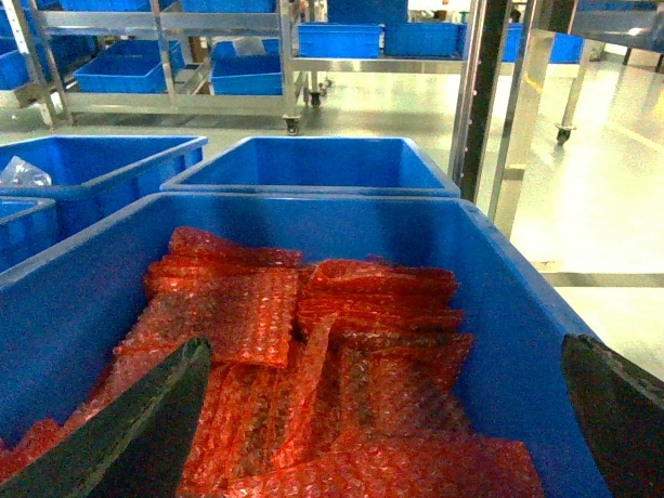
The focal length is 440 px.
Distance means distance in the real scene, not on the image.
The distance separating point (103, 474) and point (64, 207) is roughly twenty inches.
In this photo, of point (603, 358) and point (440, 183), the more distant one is point (440, 183).
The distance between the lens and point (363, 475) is nine inches.
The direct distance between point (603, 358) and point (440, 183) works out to nineteen inches.
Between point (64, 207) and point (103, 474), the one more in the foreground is point (103, 474).
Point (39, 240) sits eighteen inches from the camera.
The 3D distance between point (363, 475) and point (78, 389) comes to nine inches.
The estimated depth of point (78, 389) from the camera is thirteen inches.
